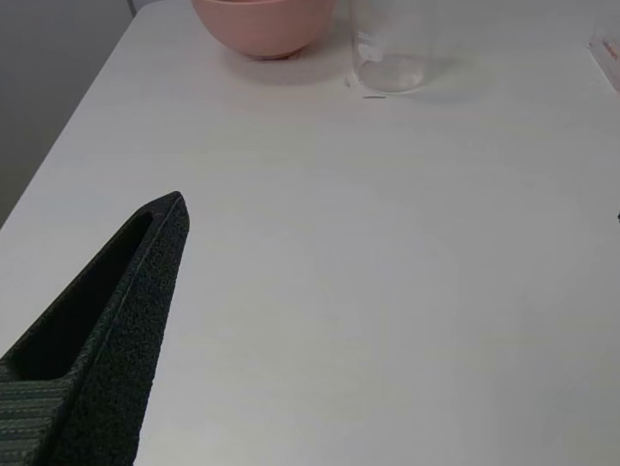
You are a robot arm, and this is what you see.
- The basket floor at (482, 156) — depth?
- not in frame
- Give a pixel on any container, and its distance along the optical axis in centimetres.
- (391, 19), 44.8 cm
